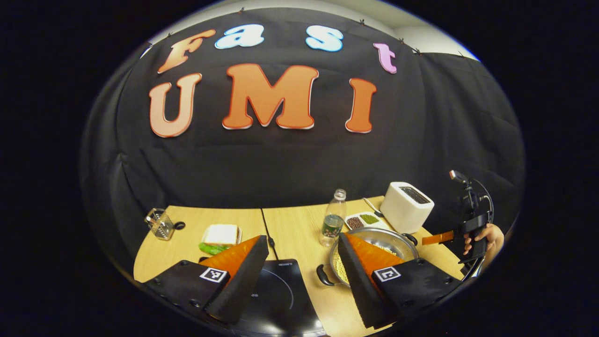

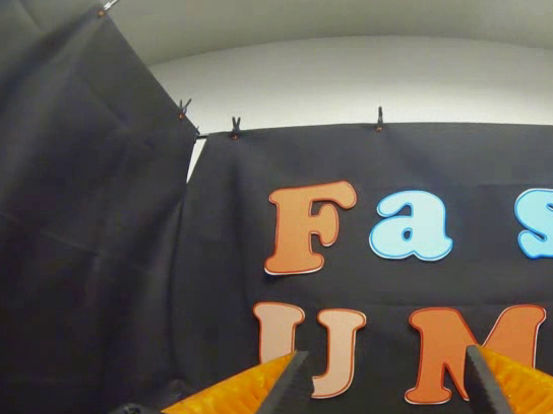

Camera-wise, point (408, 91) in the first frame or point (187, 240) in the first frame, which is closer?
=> It looks like point (187, 240) in the first frame is nearer.
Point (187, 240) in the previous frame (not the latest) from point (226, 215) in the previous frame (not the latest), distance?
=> It's about 0.210 meters.
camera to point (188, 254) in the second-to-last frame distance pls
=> Depth: 0.296 meters.
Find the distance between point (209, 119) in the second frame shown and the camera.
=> Its depth is about 2.342 meters.
